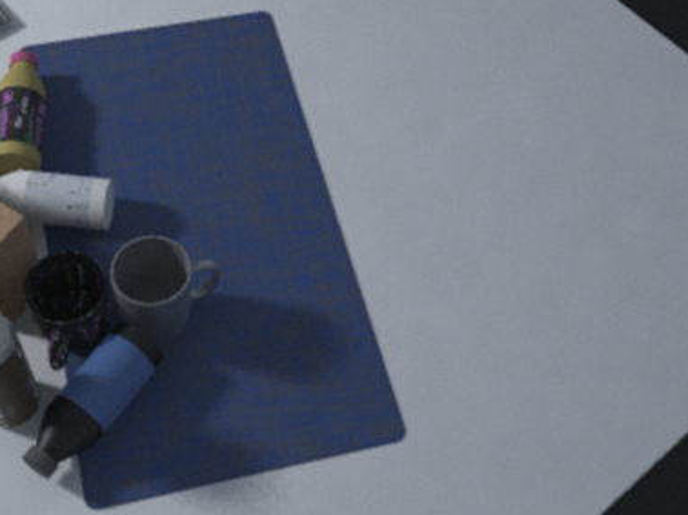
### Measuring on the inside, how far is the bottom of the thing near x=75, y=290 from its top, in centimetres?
6.3 cm

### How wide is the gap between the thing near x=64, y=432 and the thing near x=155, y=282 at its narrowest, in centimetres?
0.6 cm

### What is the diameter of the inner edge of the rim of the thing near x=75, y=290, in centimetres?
7.3 cm

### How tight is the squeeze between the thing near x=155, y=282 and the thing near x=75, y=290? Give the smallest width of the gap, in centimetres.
0.5 cm

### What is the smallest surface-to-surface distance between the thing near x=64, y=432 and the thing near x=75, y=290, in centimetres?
1.1 cm

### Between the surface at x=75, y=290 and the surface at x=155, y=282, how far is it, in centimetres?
7.8 cm

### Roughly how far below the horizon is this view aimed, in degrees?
59 degrees

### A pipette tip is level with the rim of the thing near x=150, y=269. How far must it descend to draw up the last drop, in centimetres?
8.1 cm

